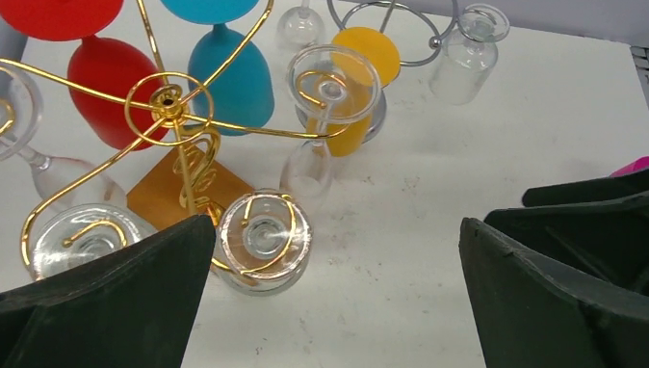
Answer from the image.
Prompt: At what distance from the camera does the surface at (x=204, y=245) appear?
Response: approx. 5.6in

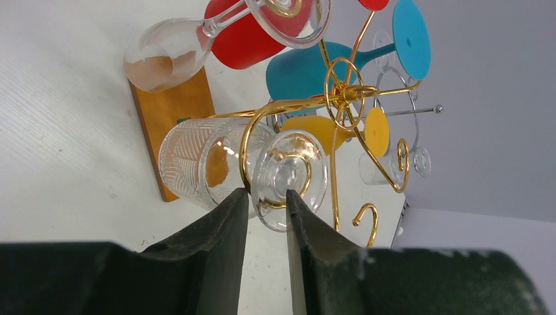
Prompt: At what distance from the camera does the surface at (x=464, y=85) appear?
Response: approx. 24.7in

